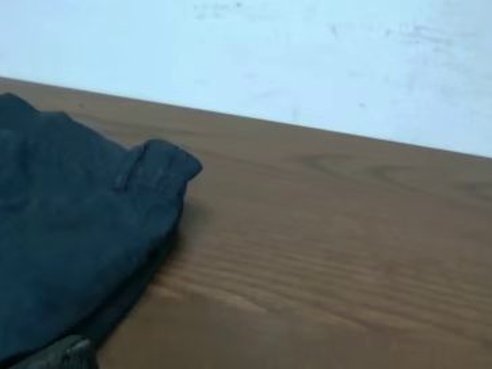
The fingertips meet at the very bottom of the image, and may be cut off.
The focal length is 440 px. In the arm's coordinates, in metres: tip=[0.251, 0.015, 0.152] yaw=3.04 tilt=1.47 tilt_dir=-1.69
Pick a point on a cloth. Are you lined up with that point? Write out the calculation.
Cloth: pixel (23, 213)
Where the gripper would land if lowered straight down: below the picture
Gap right in the picture: about -0.159 m
Gap up in the picture: about 0.161 m
Picture right, in the arm's axes = (cos(yaw), sin(yaw)) = (cos(3.04), sin(3.04)) = (-0.995, 0.101)
Picture up, in the arm's axes = (-sin(yaw), cos(yaw)) = (-0.101, -0.995)
Move = gap right * picture right + gap up * picture up = -0.159 * (-0.995, 0.101) + 0.161 * (-0.101, -0.995) = (0.142, -0.176) m
Target = tip + move = (0.251, 0.015) + (0.142, -0.176) = (0.393, -0.161) m
Distance to move = sqrt(0.142^2 + (-0.176)^2) = 0.226 m
Lined up (within 0.02 m)? 0.226 >= 0.02, so no
